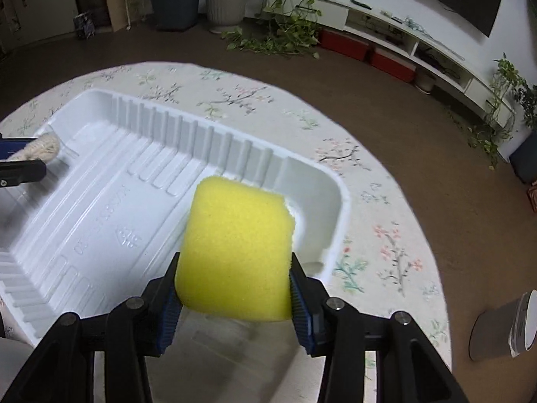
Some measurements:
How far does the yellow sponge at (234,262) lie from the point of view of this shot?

I'd say 100 millimeters.

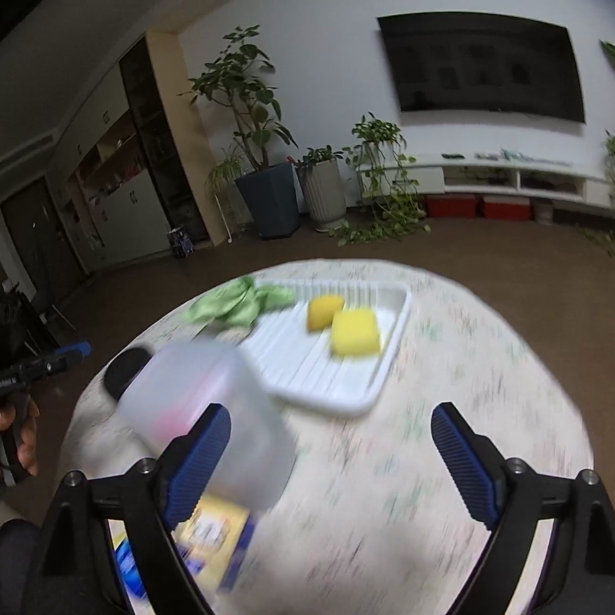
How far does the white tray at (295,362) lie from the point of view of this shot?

I'd say 354 millimeters.

